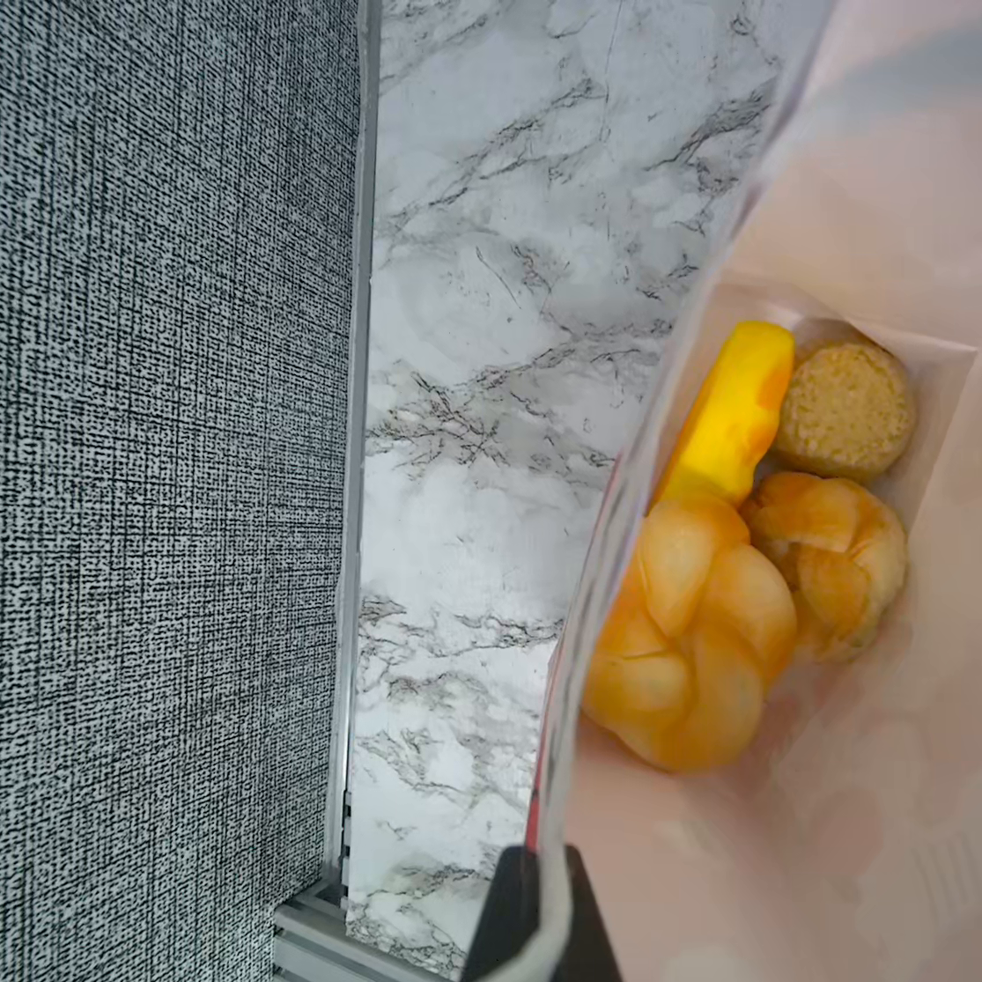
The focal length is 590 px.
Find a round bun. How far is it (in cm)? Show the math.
Position in the image: (845, 413)
Opposite edges: (786, 392), (915, 424)
Span in pixels = sqrt((915 - 786)^2 + (424 - 392)^2) = 133 px
Physical span: about 4.5 cm
Distance = focal length * physical span / span in pixels = 590 * 4.5 / 133 = 20.0 cm
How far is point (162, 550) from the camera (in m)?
0.360
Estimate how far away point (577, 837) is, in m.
0.149
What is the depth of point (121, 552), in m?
0.338
